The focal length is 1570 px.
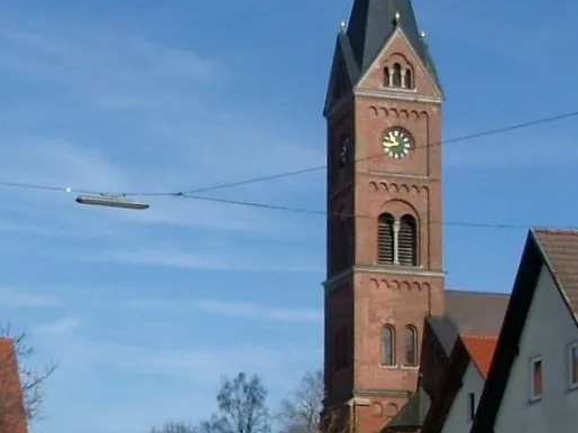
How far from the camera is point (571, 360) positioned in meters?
36.1

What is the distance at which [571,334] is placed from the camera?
35.9 metres

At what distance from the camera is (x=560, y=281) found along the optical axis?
117 feet

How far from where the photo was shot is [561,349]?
36645 mm

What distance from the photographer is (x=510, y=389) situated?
1580 inches

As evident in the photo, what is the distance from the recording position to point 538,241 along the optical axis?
36530 millimetres

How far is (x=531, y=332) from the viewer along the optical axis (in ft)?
127

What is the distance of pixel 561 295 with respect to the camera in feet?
117

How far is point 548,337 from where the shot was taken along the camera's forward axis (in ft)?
123
